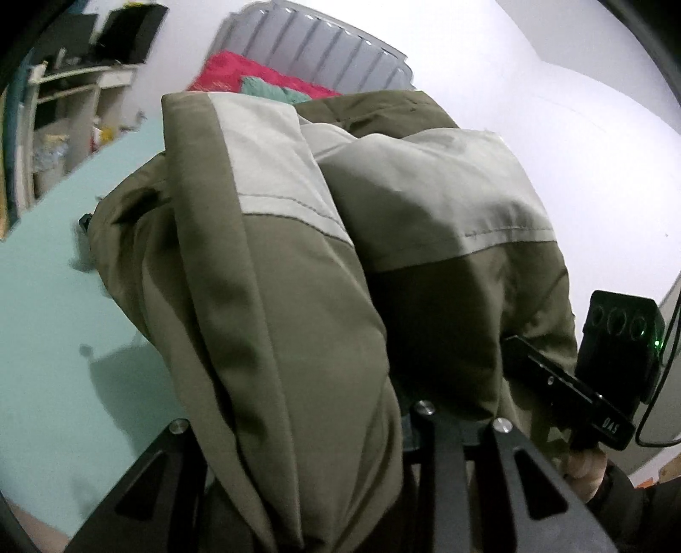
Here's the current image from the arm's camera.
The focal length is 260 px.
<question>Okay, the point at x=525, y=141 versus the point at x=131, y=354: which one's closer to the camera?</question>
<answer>point at x=131, y=354</answer>
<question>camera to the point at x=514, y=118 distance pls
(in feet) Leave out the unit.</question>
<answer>5.7</answer>
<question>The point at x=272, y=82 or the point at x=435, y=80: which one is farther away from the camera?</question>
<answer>point at x=435, y=80</answer>
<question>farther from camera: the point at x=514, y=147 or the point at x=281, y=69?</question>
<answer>point at x=514, y=147</answer>
